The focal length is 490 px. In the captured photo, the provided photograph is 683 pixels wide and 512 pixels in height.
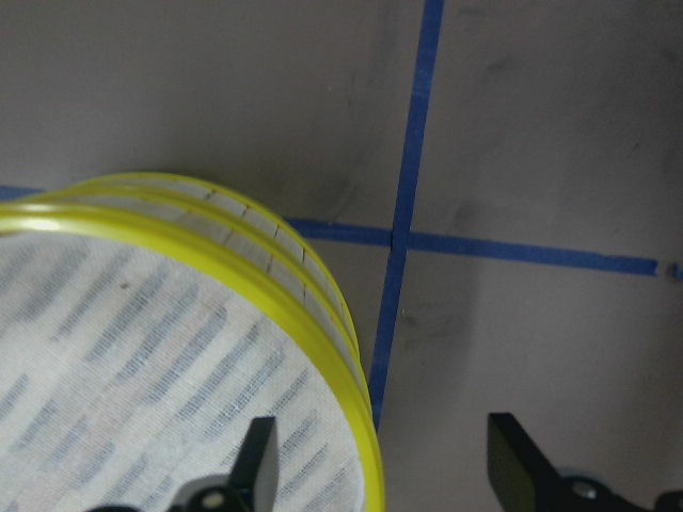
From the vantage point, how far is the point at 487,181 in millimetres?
312

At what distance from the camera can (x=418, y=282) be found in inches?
12.68

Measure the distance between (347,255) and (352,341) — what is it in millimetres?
76

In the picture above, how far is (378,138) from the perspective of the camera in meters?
0.304

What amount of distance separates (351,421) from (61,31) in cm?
27.1

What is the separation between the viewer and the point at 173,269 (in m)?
0.213

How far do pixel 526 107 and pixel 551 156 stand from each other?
0.035 meters

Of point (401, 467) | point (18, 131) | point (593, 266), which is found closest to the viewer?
point (18, 131)

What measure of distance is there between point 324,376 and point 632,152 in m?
0.251

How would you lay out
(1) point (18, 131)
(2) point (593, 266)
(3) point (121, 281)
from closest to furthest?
1. (3) point (121, 281)
2. (1) point (18, 131)
3. (2) point (593, 266)

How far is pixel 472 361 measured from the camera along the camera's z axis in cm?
33.7

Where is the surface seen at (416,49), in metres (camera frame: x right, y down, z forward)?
(0.041, -0.122, 0.295)

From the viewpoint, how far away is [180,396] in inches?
9.07

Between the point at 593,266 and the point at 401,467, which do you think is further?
the point at 401,467

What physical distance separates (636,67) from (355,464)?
0.285 m

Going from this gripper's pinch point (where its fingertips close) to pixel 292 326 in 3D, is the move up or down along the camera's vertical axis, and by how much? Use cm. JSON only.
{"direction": "up", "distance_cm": 3.1}

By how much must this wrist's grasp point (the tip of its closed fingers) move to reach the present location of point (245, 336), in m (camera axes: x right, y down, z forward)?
(-0.058, -0.021, 0.067)

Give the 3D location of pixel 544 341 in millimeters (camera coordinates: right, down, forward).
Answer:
(134, 61, 336)

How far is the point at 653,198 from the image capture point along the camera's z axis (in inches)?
12.63

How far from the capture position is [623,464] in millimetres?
360

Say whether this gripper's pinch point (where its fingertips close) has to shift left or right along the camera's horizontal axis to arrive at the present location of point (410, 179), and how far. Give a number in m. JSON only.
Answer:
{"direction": "right", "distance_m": 0.028}

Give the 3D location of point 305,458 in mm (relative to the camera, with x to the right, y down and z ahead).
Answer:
(-20, 100, 239)

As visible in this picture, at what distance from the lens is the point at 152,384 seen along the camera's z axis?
228 millimetres

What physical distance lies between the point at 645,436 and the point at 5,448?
40.0cm

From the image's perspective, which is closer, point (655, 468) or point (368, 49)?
point (368, 49)

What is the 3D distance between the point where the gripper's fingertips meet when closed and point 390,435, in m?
0.199

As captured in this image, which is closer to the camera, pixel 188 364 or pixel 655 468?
pixel 188 364
